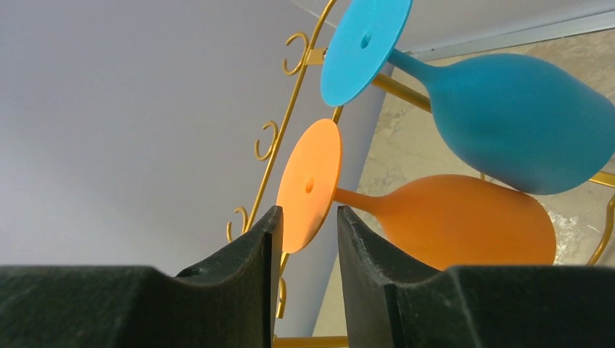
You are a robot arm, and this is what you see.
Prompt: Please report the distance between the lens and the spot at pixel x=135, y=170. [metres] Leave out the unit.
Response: 0.506

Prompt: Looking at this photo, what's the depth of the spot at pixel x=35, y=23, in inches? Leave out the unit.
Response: 16.7

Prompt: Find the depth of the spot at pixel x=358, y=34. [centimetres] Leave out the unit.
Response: 16.0

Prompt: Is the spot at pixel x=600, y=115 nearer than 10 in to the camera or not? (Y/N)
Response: Y

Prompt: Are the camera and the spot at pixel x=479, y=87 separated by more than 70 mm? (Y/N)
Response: Y

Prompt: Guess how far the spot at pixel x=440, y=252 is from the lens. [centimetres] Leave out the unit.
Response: 18.2

